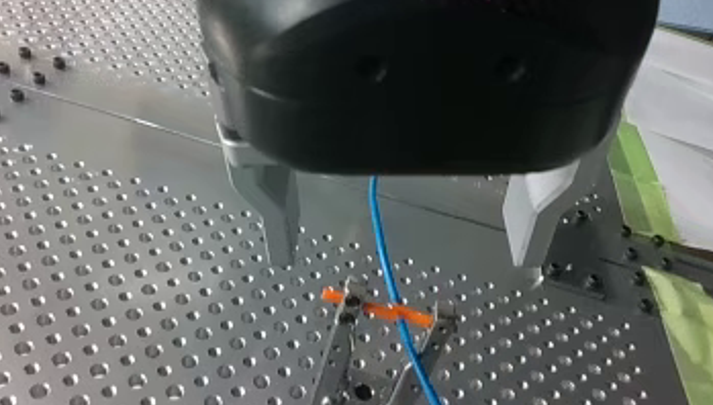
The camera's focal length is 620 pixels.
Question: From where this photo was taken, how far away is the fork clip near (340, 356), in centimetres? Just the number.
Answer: 18.3

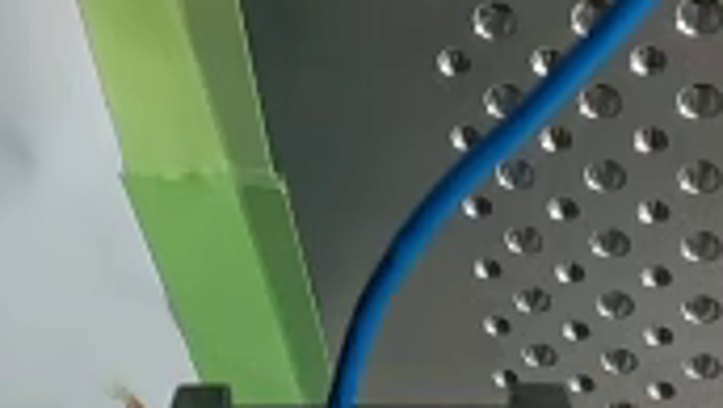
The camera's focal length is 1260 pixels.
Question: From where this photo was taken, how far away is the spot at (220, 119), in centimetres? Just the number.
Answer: 30.4

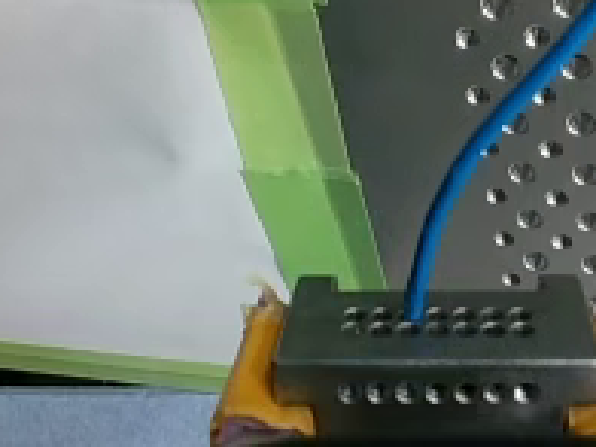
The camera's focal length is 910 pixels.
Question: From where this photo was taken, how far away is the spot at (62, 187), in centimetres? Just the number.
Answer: 38.4

